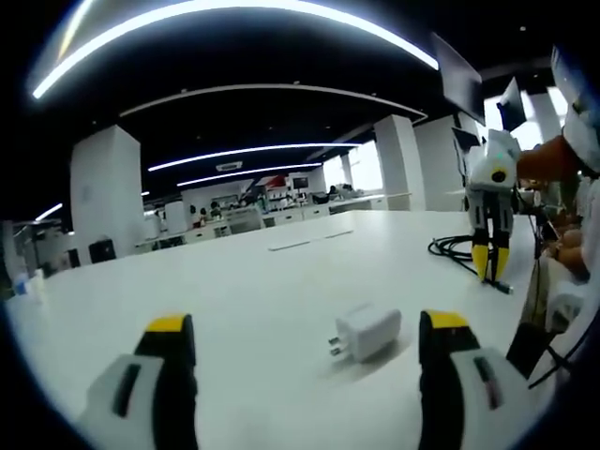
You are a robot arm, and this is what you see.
1. Depth check: is the surface at (340, 166) in front of the surface at (415, 129) from the camera's point of view? Yes or no?
no
2. Depth check: is the surface at (378, 378) in front of the surface at (140, 264) from the camera's point of view? Yes or no?
yes
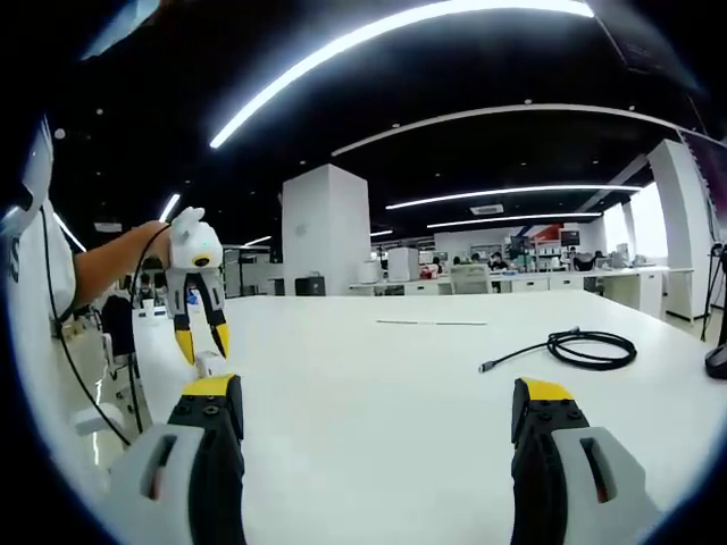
3. Depth check: is the surface at (217, 136) in front of the surface at (266, 365) from the camera's point of view? Yes or no?
no
4. Depth check: is the surface at (201, 235) in front of the surface at (307, 232) from the camera's point of view? Yes or no?
yes
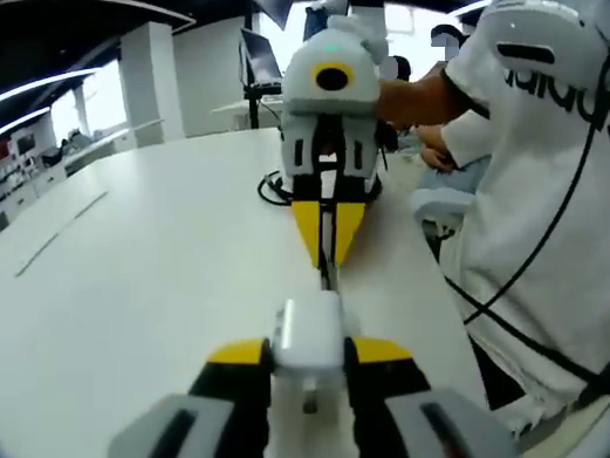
5. Depth check: is the surface at (479, 359) in front of the surface at (185, 163) from the camera's point of view? Yes or no?
yes
6. Depth check: is the surface at (245, 170) in front of the surface at (179, 80) from the camera's point of view? Yes or no?
yes
